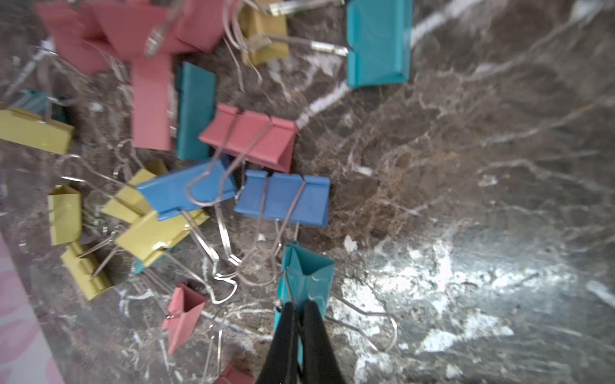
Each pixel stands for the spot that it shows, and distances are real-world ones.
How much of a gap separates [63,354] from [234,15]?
0.48m

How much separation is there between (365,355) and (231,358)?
116mm

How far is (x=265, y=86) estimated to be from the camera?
0.409ft

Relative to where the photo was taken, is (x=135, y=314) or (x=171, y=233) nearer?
(x=171, y=233)

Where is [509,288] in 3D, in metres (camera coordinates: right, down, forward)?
(0.100, 0.044, 0.103)

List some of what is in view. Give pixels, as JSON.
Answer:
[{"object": "gripped teal clip", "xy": [307, 271]}]

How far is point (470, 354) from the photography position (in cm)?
11.5

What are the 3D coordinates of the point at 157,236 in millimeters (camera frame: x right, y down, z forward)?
(-96, 28, 144)

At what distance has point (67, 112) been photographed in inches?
7.58

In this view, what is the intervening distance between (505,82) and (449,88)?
0.065ft

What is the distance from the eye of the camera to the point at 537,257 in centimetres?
9.7

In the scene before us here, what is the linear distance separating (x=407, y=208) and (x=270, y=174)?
79 mm

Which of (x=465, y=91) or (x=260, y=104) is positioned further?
(x=260, y=104)

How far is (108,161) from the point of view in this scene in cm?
18.7

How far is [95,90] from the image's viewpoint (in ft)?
0.57

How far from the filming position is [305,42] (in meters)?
0.11

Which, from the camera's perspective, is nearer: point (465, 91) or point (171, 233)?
point (465, 91)

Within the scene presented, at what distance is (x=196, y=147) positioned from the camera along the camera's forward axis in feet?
0.44
